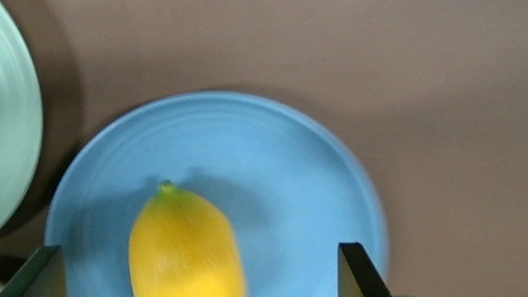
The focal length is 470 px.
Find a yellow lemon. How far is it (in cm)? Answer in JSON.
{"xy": [185, 267], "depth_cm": 23.5}
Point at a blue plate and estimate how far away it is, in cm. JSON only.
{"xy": [316, 174], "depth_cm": 28.4}
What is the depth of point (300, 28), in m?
0.284
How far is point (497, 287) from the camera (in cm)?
31.0
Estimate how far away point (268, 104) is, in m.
0.277
